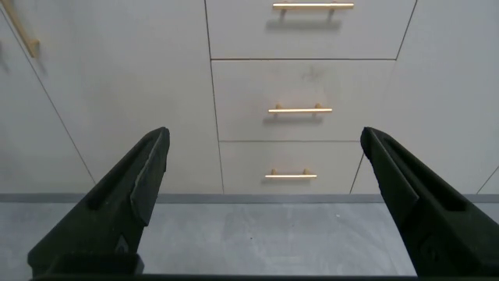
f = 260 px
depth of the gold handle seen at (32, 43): 21.3 inches
